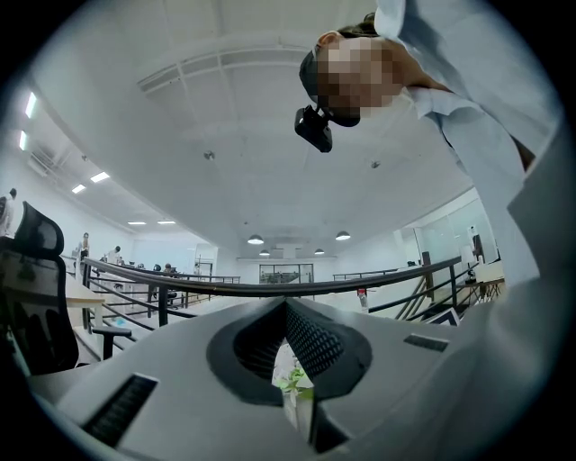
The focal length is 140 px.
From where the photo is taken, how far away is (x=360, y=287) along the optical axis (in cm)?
79.3

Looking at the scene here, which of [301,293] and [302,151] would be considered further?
[302,151]

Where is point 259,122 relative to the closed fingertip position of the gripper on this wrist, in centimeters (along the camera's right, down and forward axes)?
(-54.1, -201.8, 195.2)

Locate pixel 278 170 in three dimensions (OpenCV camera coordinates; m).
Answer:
(-0.265, -1.503, 3.267)

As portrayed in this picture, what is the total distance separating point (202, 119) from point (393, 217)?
5.46 m

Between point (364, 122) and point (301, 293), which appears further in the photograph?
point (364, 122)

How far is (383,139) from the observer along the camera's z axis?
2.25m

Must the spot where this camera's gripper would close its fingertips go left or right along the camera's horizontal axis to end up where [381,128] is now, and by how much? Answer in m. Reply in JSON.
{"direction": "right", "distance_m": 1.832}

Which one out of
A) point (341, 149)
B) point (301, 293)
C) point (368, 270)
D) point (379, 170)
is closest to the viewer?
point (301, 293)

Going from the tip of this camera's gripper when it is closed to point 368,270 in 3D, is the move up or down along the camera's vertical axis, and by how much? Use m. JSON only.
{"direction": "down", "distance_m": 1.675}

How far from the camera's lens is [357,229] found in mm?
5560

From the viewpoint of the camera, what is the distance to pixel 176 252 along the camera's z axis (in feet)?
15.28

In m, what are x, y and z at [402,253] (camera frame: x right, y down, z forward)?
(3.817, 0.790, 3.759)

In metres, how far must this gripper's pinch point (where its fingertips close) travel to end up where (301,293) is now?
0.75

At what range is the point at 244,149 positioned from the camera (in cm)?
262.3

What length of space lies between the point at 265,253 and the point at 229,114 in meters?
5.77

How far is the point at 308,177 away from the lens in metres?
3.54

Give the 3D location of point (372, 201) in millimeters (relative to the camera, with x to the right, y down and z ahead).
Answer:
(3052, -1059, 4494)

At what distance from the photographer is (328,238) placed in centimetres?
719.7

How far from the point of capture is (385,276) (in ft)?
2.80

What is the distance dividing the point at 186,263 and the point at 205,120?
496.7 cm

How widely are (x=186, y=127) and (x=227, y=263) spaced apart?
5.59 m

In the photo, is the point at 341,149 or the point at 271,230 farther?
the point at 271,230

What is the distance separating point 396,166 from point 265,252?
20.588 ft

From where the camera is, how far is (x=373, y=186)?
381.2 centimetres

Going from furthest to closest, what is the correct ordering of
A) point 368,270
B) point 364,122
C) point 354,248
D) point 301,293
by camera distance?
point 354,248
point 368,270
point 364,122
point 301,293

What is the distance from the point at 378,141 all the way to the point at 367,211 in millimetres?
2944
